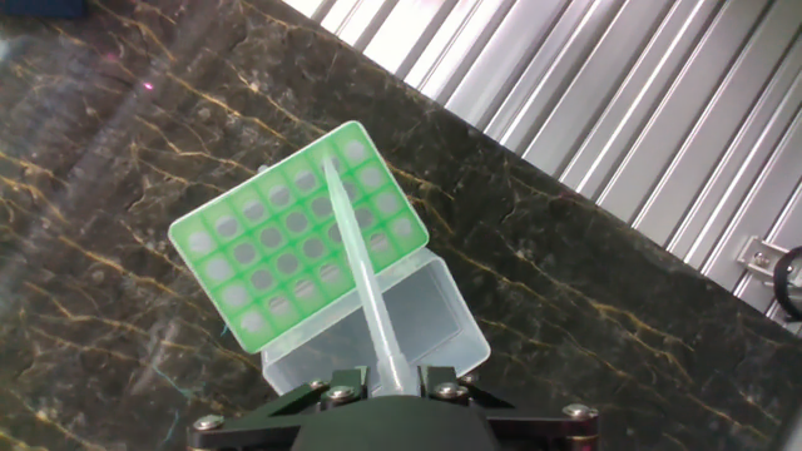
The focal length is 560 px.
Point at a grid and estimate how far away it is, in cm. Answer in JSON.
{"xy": [257, 242], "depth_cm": 31.8}
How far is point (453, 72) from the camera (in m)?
0.474
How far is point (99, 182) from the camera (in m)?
0.429
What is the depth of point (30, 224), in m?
0.421
